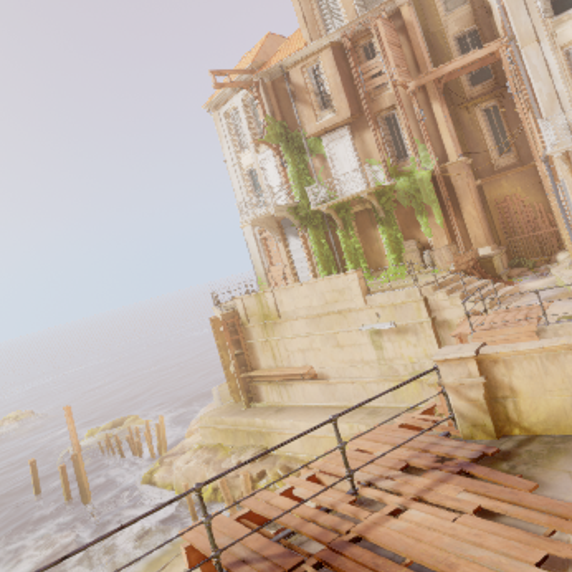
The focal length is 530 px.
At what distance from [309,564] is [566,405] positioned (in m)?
3.86

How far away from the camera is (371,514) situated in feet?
21.1

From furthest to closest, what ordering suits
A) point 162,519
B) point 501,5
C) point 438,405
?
point 162,519, point 501,5, point 438,405

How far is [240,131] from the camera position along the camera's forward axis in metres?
32.3

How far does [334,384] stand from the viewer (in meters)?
24.7

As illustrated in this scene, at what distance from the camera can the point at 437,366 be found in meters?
8.24

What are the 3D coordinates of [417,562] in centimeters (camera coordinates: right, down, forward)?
(117, 252, 544)

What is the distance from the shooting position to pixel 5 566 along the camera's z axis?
2560 centimetres

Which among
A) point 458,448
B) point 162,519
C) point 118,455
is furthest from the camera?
point 118,455

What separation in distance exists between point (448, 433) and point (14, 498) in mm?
37400

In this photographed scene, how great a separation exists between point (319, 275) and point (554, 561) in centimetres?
2477

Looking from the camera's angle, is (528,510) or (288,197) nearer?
(528,510)

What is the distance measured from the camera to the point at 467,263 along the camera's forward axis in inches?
930

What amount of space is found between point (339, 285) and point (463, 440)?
15.7 metres

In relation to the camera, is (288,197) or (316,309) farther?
(288,197)

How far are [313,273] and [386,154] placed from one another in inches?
296

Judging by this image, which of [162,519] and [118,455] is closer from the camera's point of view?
[162,519]

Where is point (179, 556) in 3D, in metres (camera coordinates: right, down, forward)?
(-4.21, 10.12, 21.08)

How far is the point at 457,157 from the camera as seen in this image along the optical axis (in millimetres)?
24817

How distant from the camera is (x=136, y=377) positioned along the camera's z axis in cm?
7647

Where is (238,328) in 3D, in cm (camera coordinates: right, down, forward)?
(-265, 208, 2837)

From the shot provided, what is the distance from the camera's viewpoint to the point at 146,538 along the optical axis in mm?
23724

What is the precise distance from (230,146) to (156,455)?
2206 cm
